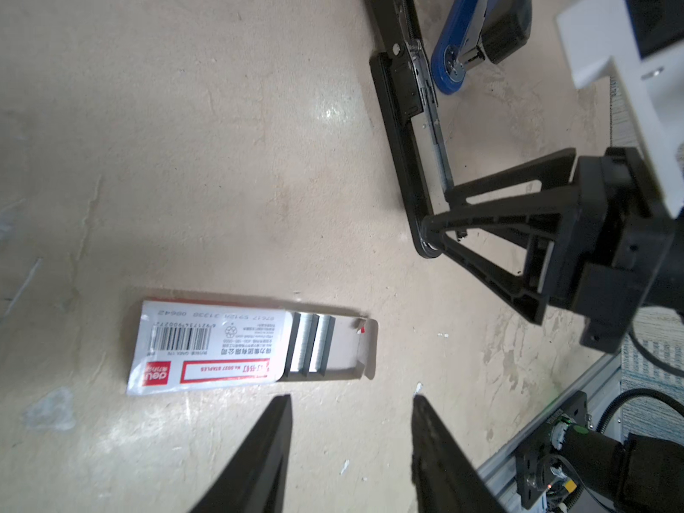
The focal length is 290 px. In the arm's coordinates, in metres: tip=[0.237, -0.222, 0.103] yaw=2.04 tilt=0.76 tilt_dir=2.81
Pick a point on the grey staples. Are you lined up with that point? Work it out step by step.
Grey staples: at (311, 345)
Spot straight below the gripper: (265, 350)
Gap right in the image ≈ 0.029 m
Gap up in the image ≈ -0.003 m
Image right, in the arm's axes = (cos(yaw), sin(yaw)) = (cos(2.04), sin(2.04)) = (-0.452, 0.892)
Image up, in the arm's axes = (-sin(yaw), cos(yaw)) = (-0.892, -0.452)
Move = gap right × image right + gap up × image up = 0.029 × (-0.452, 0.892) + (-0.003) × (-0.892, -0.452) = (-0.010, 0.027) m
New position = tip + move = (0.237, -0.222) + (-0.010, 0.027) = (0.227, -0.195) m
Distance to move = √((-0.010)² + 0.027²) = 0.029 m
Lined up (within 0.02 m)? 0.029 ≥ 0.02, so no
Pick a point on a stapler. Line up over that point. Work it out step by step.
Stapler: at (402, 133)
Spot straight below the gripper: (265, 350)
Gap right in the image ≈ 0.102 m
Gap up in the image ≈ 0.135 m
Image right, in the arm's axes = (cos(yaw), sin(yaw)) = (cos(2.04), sin(2.04)) = (-0.452, 0.892)
Image up, in the arm's axes = (-sin(yaw), cos(yaw)) = (-0.892, -0.452)
Move = gap right × image right + gap up × image up = 0.102 × (-0.452, 0.892) + 0.135 × (-0.892, -0.452) = (-0.167, 0.030) m
New position = tip + move = (0.237, -0.222) + (-0.167, 0.030) = (0.070, -0.192) m
Distance to move = √((-0.167)² + 0.030²) = 0.170 m
Lined up already (within 0.02 m)? 0.170 ≥ 0.02, so no
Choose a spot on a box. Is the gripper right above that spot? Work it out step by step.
Box: at (204, 351)
Spot straight below the gripper: (265, 350)
Gap right in the image ≈ -0.031 m
Gap up in the image ≈ 0.005 m
Image right, in the arm's axes = (cos(yaw), sin(yaw)) = (cos(2.04), sin(2.04)) = (-0.452, 0.892)
Image up, in the arm's axes = (-sin(yaw), cos(yaw)) = (-0.892, -0.452)
Move = gap right × image right + gap up × image up = -0.031 × (-0.452, 0.892) + 0.005 × (-0.892, -0.452) = (0.010, -0.030) m
New position = tip + move = (0.237, -0.222) + (0.010, -0.030) = (0.247, -0.252) m
Distance to move = √(0.010² + (-0.030)²) = 0.032 m
Lined up (within 0.02 m)? 0.032 ≥ 0.02, so no
